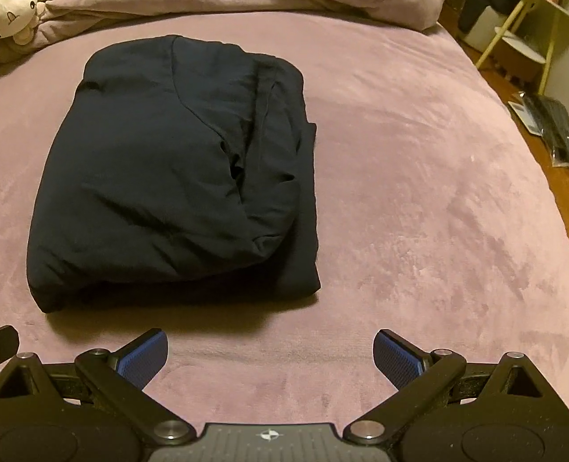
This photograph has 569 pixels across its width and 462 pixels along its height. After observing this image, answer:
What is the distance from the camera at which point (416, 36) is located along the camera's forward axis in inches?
23.59

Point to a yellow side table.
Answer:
[548,53]

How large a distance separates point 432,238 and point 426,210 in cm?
3.5

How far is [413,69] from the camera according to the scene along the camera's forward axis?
0.512m

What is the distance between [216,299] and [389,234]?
17.9 centimetres

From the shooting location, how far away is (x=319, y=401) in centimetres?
24.0

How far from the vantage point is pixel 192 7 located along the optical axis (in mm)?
596

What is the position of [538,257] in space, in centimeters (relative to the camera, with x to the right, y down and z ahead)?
(31.2, 2.5, 31.9)

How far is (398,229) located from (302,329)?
5.67 inches

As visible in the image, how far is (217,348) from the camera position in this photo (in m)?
0.251

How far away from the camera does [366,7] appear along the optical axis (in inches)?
23.30

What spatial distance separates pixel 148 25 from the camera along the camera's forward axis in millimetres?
591

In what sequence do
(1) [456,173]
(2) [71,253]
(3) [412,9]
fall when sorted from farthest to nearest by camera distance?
(3) [412,9]
(1) [456,173]
(2) [71,253]

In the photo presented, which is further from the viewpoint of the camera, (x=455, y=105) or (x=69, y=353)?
(x=455, y=105)

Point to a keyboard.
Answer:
(558, 130)

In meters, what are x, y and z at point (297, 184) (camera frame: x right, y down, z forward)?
(0.010, -0.034, 0.238)

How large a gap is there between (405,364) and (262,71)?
326 mm

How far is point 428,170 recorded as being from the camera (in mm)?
375

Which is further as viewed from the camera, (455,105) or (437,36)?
(437,36)
